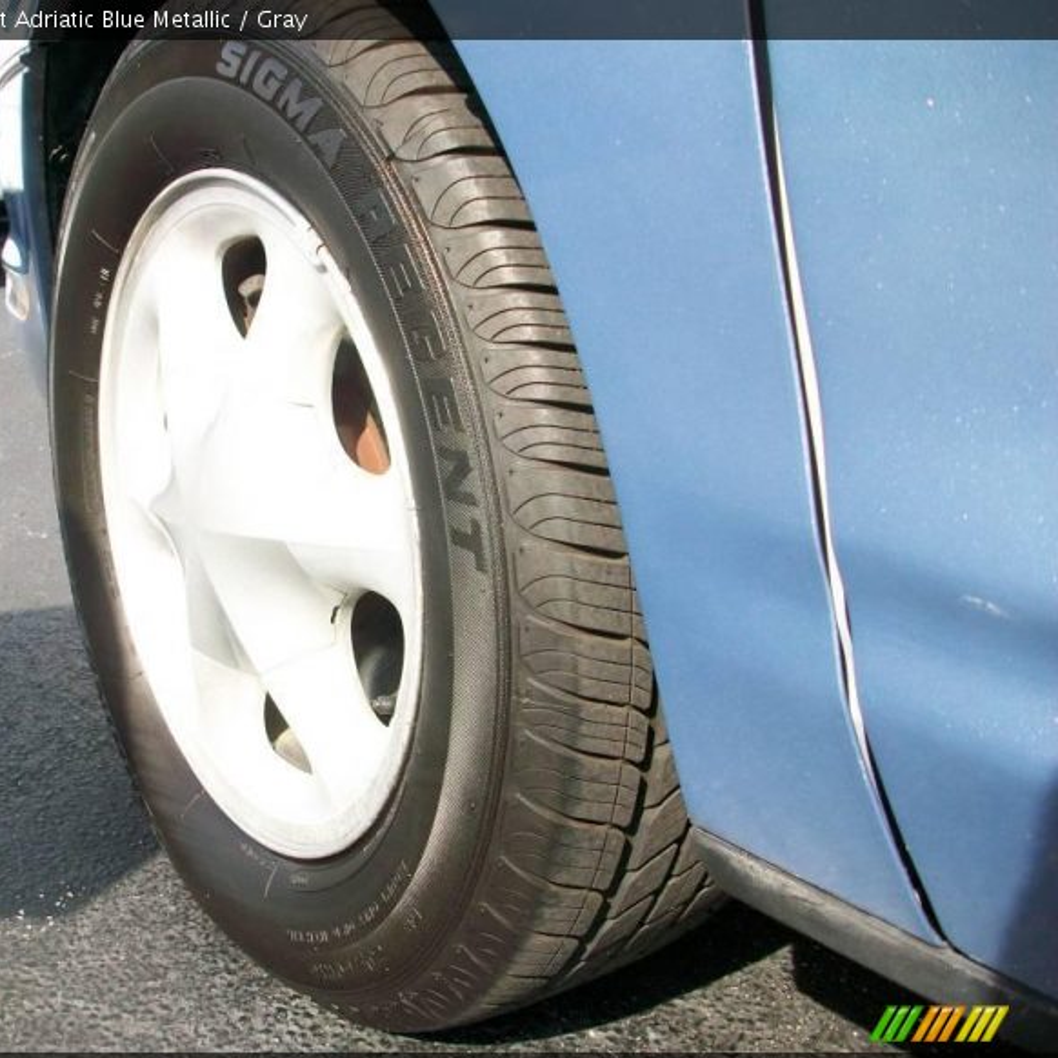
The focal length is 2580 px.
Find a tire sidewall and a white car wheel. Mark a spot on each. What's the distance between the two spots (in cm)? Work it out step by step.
Tire sidewall: pixel (449, 469), depth: about 158.2 cm
White car wheel: pixel (259, 515), depth: about 184.0 cm
Offset in the image plane: about 12.7 cm
Depth offset = 184.0 - 158.2 = 25.8 cm
Total distance = sqrt(offset in the image plane^2 + depth offset^2) = sqrt(12.7^2 + 25.8^2) = 28.8 cm
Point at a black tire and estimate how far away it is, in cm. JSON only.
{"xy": [502, 555], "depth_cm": 155.7}
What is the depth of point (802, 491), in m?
1.400
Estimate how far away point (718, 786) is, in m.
1.529
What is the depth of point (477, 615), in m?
1.582
